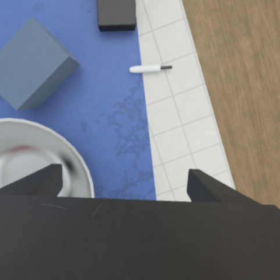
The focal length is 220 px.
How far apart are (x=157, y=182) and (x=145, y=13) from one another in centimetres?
19.9

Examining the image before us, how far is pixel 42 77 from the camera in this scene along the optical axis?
0.635ft

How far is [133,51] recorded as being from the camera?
0.249m

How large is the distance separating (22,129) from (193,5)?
3.340 ft

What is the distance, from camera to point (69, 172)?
263 millimetres

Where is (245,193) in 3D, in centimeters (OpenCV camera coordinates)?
(54.8, 28.0, 119.3)

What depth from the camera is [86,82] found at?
0.252 metres

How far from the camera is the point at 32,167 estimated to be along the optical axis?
26.2cm

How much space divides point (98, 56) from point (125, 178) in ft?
0.492

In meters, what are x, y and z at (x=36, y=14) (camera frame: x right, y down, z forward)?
(-0.113, -0.136, 0.233)

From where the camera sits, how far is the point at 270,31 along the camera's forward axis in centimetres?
103.9

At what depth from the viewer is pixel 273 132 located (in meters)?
1.138

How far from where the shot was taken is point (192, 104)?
10.59 inches

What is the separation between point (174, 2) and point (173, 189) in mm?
220

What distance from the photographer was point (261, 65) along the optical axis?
106.6 centimetres

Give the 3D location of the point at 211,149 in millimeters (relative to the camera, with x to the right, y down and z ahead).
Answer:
(90, 12, 282)
